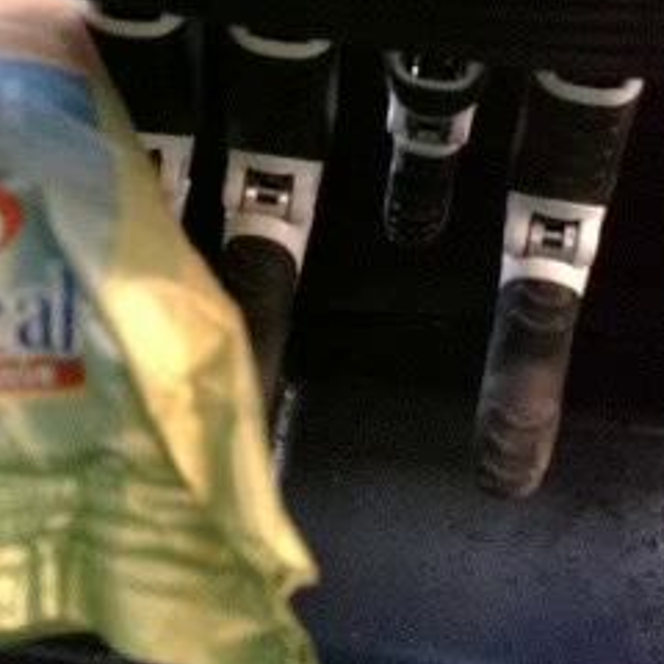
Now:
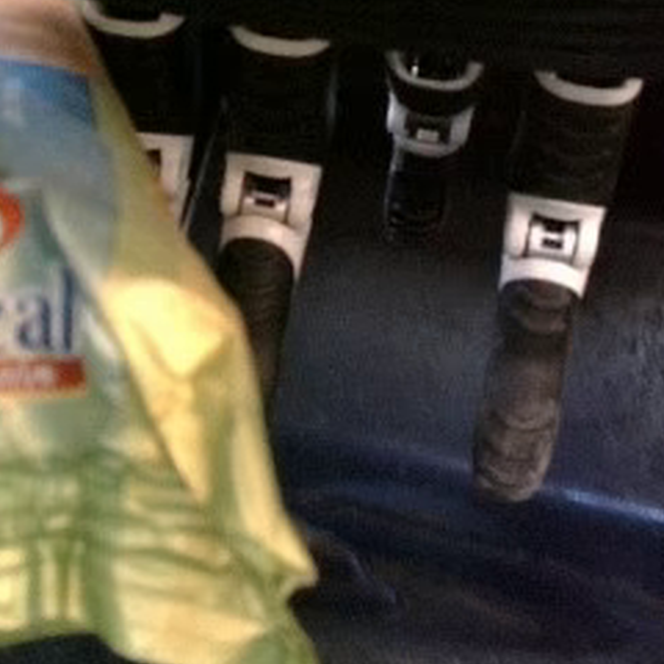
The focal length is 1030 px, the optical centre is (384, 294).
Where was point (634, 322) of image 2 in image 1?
[653, 519]
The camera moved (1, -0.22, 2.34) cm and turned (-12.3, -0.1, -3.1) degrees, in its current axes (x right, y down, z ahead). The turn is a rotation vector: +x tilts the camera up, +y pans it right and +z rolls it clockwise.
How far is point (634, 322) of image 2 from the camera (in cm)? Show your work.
Same point in image 1: (653, 519)
Lens distortion: too large to triangulate
Depth: about 43.5 cm
